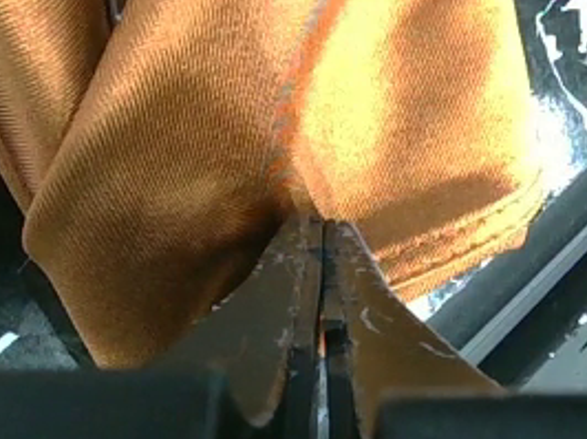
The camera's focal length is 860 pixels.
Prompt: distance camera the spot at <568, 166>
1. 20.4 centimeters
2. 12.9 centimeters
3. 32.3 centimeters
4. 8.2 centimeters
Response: 1

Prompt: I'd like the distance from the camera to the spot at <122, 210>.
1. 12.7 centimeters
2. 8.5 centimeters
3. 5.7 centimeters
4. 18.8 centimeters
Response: 1

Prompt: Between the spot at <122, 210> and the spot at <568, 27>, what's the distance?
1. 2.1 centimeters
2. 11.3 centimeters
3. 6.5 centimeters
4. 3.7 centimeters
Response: 2

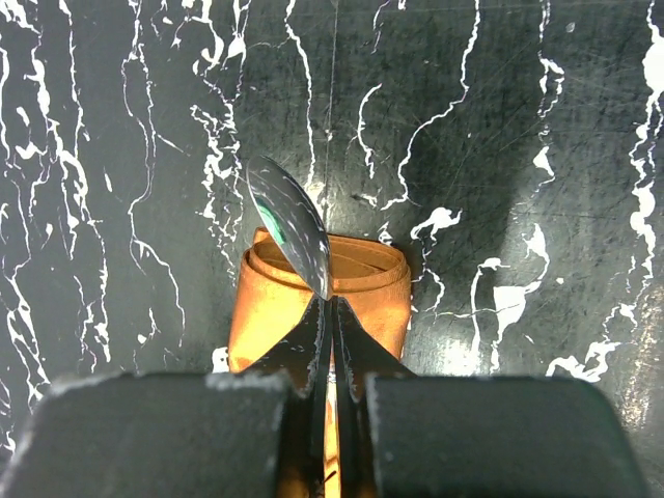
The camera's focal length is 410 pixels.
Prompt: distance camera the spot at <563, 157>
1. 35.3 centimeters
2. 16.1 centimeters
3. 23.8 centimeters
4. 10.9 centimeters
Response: 2

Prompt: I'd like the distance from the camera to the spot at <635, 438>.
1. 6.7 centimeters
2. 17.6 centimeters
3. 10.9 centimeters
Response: 2

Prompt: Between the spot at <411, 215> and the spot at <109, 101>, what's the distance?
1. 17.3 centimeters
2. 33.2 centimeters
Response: 1

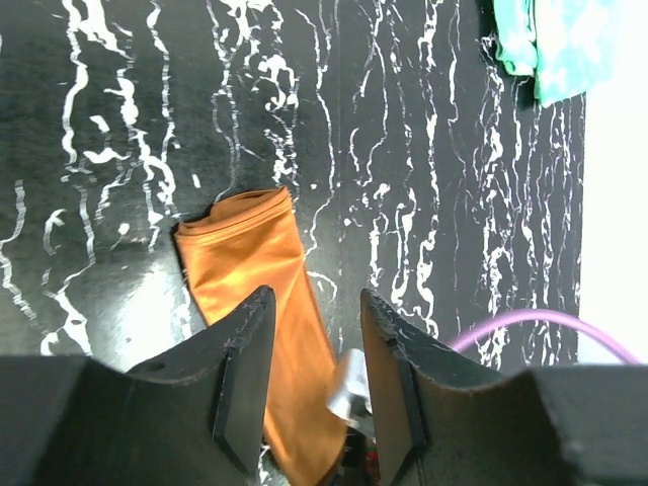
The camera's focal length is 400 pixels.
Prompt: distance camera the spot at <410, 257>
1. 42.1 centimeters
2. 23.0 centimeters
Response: 1

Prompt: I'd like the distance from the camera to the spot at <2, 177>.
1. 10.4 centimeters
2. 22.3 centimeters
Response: 2

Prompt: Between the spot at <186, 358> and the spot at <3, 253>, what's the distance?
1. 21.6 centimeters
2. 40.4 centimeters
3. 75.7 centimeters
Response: 1

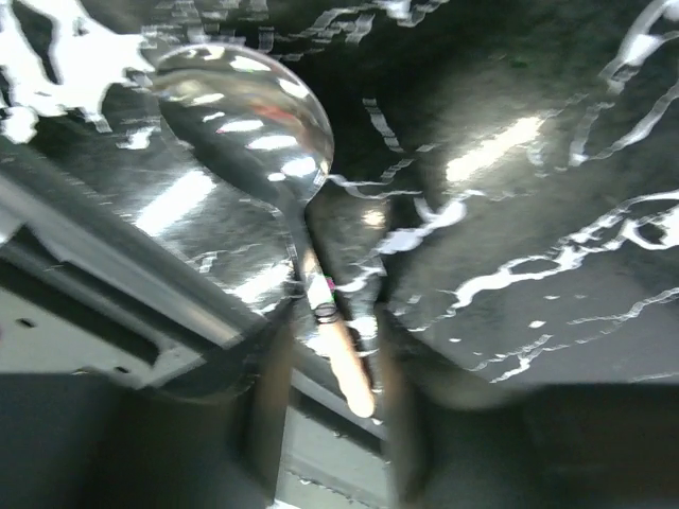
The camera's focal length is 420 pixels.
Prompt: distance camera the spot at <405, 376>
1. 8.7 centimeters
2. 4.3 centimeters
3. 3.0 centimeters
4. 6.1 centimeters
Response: 1

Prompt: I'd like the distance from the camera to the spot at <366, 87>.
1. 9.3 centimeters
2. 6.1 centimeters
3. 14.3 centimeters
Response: 1

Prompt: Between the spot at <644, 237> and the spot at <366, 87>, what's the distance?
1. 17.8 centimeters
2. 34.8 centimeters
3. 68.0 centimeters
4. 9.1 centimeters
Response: 4

